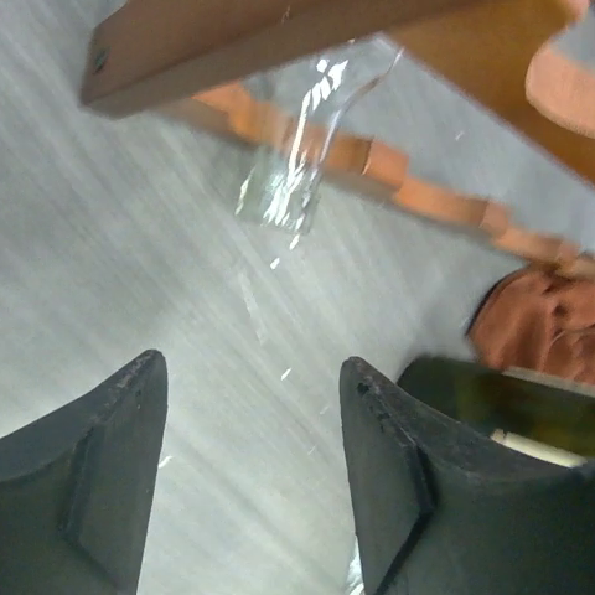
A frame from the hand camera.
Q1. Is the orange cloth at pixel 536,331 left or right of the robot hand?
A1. Right, I think.

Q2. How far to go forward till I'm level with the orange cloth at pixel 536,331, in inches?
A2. 5.4 in ahead.

